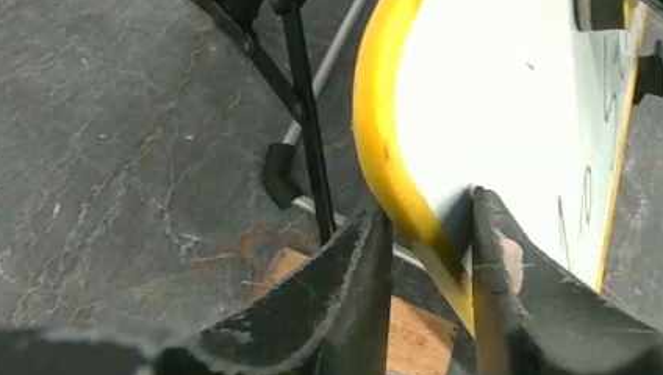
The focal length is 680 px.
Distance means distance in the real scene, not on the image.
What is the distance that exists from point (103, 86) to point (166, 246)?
6.3 centimetres

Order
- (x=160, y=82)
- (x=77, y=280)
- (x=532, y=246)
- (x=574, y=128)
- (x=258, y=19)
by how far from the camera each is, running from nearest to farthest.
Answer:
(x=532, y=246), (x=574, y=128), (x=77, y=280), (x=160, y=82), (x=258, y=19)

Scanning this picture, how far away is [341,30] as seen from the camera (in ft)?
0.970

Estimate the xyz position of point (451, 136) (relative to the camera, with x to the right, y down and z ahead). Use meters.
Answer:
(0.023, -0.010, 0.127)

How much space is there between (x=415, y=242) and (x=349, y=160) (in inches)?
6.42

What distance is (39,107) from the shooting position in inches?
9.76

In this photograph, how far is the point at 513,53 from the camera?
0.517 feet

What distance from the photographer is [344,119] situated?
0.290m

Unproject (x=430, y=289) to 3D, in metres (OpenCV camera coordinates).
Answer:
(0.042, 0.042, 0.281)

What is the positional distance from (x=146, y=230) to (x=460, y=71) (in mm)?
152

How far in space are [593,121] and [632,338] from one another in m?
0.187

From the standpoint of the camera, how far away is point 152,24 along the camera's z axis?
270 mm

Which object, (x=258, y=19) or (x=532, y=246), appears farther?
(x=258, y=19)

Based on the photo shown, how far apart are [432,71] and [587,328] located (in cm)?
5.8

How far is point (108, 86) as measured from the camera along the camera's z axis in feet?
0.846

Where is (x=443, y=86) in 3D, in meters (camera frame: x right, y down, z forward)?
(0.021, -0.019, 0.124)

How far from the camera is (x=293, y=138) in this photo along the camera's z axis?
272mm

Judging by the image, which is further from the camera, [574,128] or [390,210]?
[574,128]

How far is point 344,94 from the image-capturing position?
0.293 m

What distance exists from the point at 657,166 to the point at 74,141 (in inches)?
11.20

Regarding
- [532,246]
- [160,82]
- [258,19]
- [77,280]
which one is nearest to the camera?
[532,246]

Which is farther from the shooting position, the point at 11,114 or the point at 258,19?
the point at 258,19

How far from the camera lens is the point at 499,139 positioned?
15.0cm
